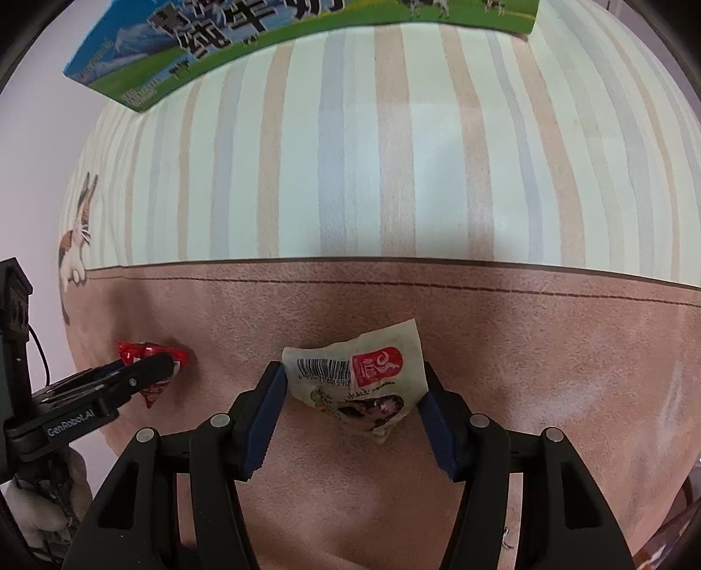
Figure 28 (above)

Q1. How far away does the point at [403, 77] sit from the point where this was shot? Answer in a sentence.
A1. The point at [403, 77] has a depth from the camera of 10.3 centimeters.

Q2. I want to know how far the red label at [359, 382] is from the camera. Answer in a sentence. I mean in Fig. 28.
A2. The scene depth at the red label at [359, 382] is 9.7 centimeters.

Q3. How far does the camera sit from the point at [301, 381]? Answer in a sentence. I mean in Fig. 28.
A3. Seen from the camera, the point at [301, 381] lies at a depth of 11.2 centimeters.

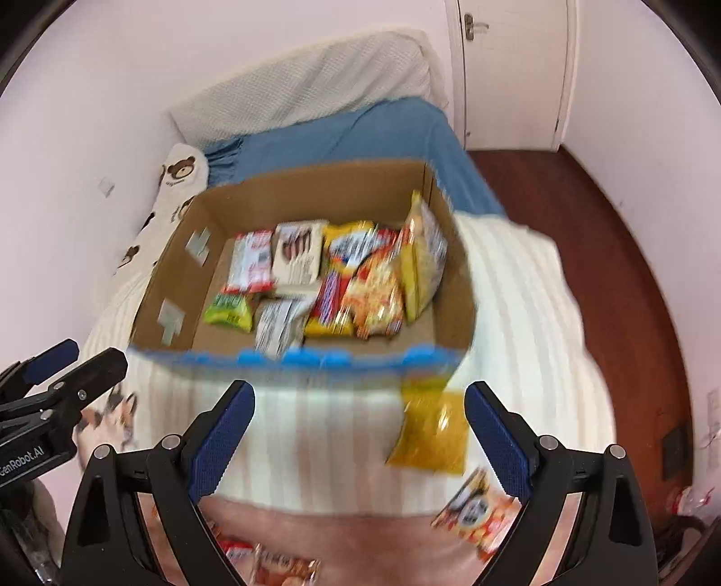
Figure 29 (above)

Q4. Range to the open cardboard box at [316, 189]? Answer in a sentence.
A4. The open cardboard box at [316, 189] is at a depth of 34.4 centimeters.

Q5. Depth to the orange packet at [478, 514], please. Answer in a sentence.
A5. The distance between the lens and the orange packet at [478, 514] is 21.4 centimeters.

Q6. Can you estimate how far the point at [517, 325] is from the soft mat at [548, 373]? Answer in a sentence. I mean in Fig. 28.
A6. The straight-line distance between the soft mat at [548, 373] and the point at [517, 325] is 3.2 centimeters.

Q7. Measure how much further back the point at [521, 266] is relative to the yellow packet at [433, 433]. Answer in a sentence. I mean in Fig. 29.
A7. Subtracting the depth of the yellow packet at [433, 433] from that of the point at [521, 266] gives 8.9 centimeters.

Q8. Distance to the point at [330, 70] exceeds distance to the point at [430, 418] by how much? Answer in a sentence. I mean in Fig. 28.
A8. Relative to the camera, the point at [330, 70] is deeper than the point at [430, 418] by 2.7 centimeters.

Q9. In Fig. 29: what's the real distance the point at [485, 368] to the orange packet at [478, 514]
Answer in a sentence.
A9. distance from the point at [485, 368] to the orange packet at [478, 514] is roughly 16.8 centimeters

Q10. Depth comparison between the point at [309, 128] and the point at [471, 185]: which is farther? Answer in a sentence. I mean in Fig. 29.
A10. Ranking the point at [309, 128] and the point at [471, 185] by depth, the farther comes out as the point at [309, 128].

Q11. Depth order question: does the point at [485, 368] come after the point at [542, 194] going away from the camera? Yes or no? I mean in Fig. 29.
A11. no

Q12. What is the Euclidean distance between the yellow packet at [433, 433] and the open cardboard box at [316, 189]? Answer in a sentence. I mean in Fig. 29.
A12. The Euclidean distance from the yellow packet at [433, 433] to the open cardboard box at [316, 189] measures 32.3 centimeters.

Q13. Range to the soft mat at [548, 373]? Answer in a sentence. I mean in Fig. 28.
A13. The soft mat at [548, 373] is at a depth of 10.0 centimeters.

